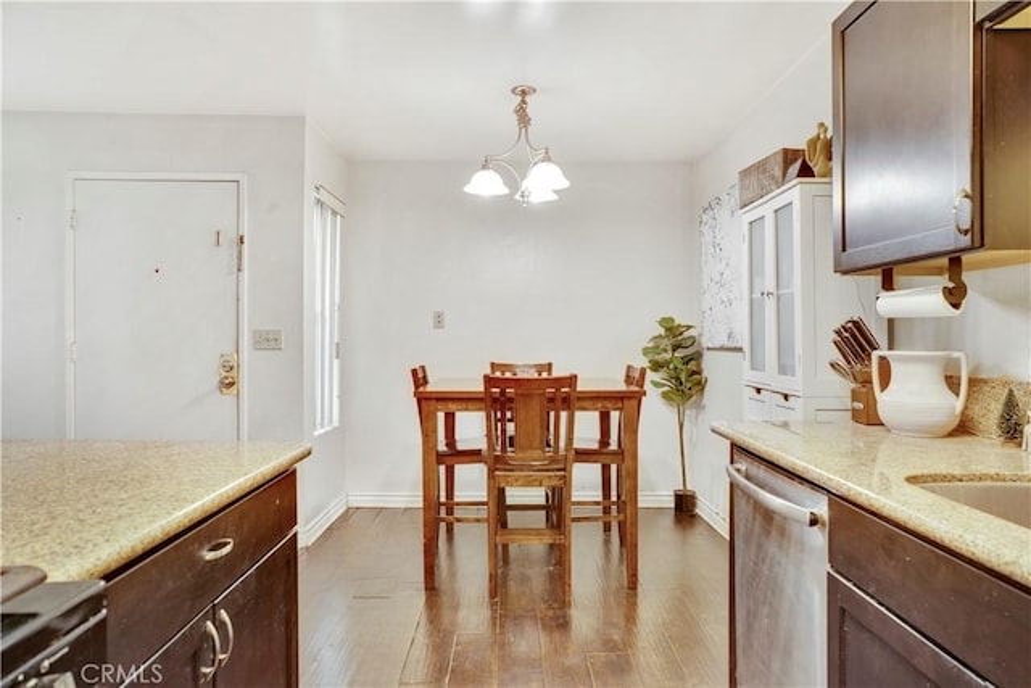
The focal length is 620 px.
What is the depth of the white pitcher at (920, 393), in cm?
159.8
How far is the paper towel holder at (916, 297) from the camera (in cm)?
148.3
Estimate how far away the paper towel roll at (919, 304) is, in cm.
159.1
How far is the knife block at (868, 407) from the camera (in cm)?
183.3
